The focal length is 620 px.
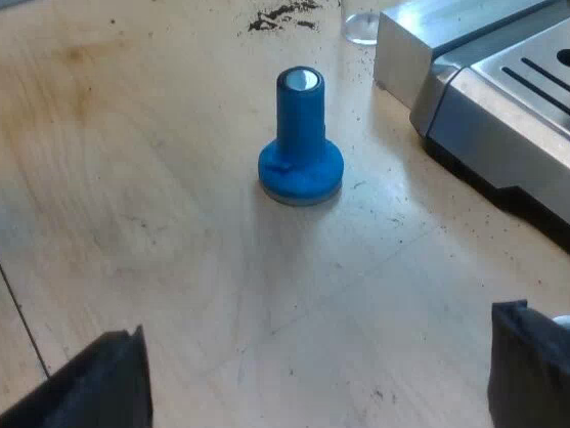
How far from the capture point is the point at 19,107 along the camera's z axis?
424 mm

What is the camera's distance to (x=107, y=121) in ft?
1.355

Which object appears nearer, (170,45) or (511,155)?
(511,155)

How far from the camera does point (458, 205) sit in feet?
1.172

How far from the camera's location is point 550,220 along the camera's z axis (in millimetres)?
348

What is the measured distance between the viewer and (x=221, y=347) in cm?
30.0

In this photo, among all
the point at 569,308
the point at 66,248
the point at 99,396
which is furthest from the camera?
the point at 66,248

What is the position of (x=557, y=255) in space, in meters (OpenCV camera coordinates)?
(0.146, 0.022, 0.332)

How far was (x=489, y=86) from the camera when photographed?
1.114 ft

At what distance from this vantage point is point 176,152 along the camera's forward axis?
39.2 cm

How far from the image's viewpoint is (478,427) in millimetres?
270

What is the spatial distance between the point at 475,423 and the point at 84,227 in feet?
0.743

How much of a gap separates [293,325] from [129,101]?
0.677 feet

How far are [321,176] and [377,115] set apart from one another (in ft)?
0.275

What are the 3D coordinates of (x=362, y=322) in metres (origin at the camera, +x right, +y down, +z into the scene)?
(0.038, 0.053, 0.307)

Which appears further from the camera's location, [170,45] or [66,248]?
[170,45]

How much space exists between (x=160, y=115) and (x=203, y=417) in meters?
0.213

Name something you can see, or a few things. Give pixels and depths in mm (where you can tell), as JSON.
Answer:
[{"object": "blue tamper", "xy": [300, 136], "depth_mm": 336}, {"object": "measuring glass", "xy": [367, 12]}]
